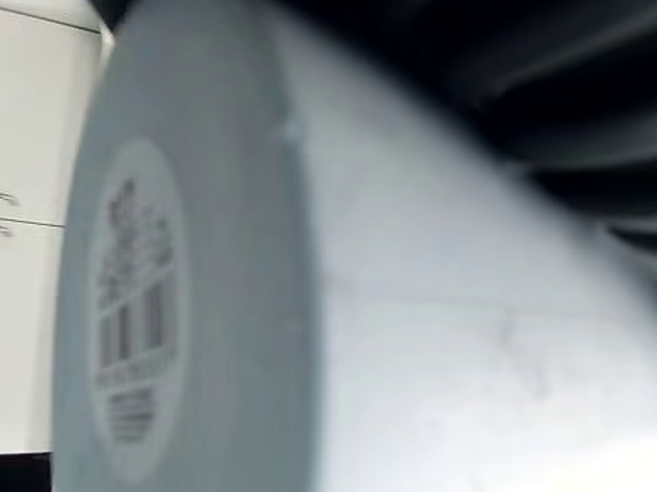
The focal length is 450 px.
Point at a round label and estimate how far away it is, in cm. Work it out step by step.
Position in the image: (137, 316)
Opposite edges: (133, 481), (142, 141)
Size in the image = √((142 - 133)² + (481 - 141)²) = 340 px
Real size ≈ 5.0 cm
Depth = focal length × real size / size in the image = 450 × 5.0 / 340 = 6.6 cm
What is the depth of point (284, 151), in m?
0.048
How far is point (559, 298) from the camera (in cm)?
6.1
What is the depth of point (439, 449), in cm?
5.1
